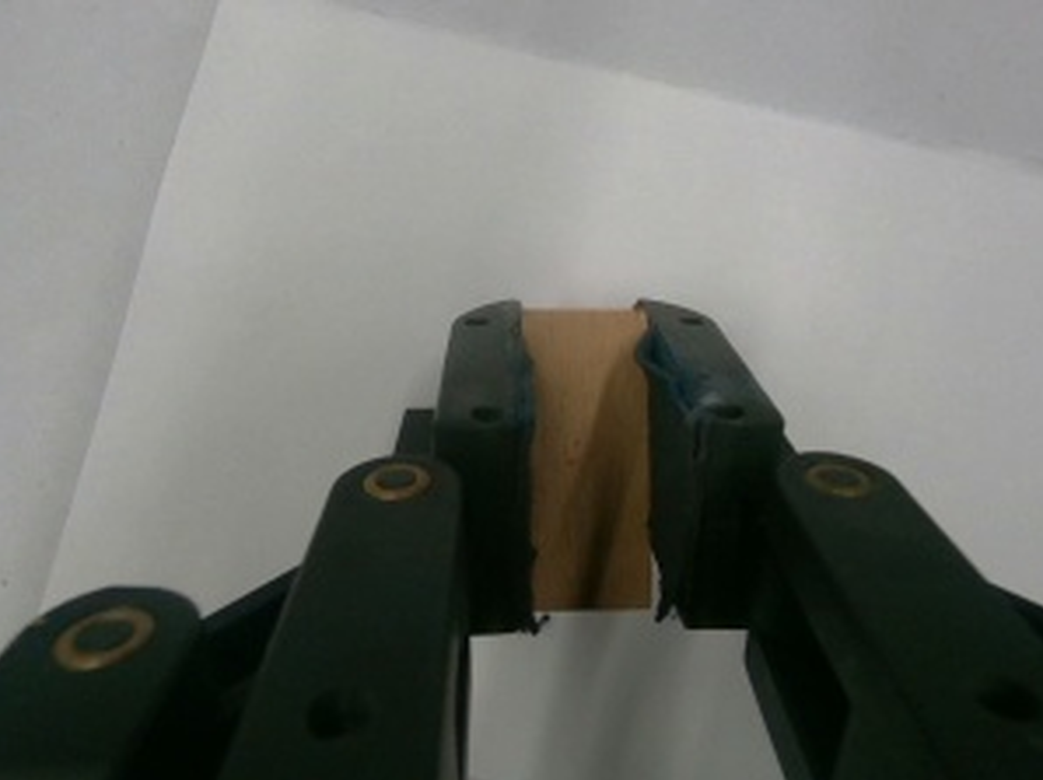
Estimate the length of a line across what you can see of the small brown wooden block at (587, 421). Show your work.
Real size ≈ 4.0 cm
Endpoints: (584, 311), (593, 608)
Apparent size = √((593 - 584)² + (608 - 311)²) = 297 px
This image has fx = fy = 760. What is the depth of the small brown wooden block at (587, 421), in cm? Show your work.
Depth = focal length · real size / apparent size = 760 · 4.0 / 297 = 10.2 cm
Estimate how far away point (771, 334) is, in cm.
11.2
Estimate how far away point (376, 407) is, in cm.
11.3
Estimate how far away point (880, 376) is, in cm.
11.1
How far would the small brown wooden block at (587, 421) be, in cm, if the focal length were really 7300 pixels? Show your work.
Depth = focal length · real size / apparent size = 7300 · 4.0 / 297 = 98.3 cm
